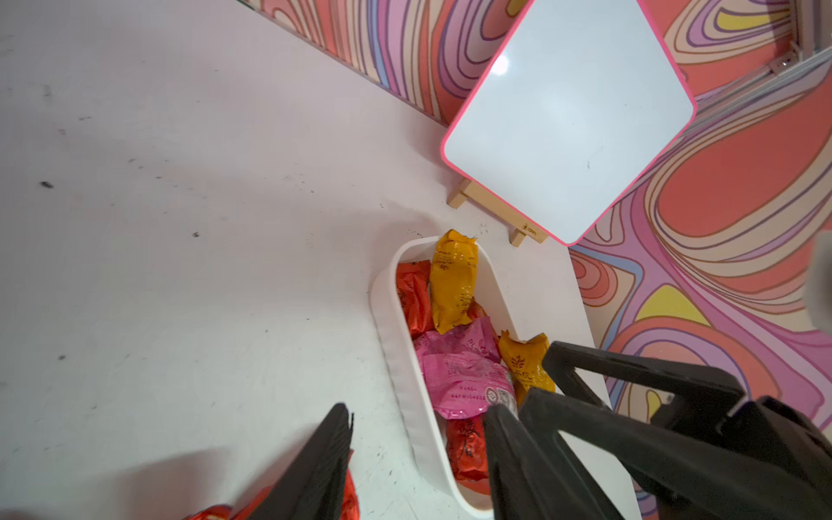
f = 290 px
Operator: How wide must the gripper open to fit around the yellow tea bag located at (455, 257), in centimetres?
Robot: I'd estimate 5.1 centimetres.
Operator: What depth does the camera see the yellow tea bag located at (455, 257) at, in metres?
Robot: I'd estimate 0.325 metres.
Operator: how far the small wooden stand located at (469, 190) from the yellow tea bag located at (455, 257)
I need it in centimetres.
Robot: It comes to 13.8 centimetres.
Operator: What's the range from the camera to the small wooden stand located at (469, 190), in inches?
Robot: It's about 16.7 inches away.
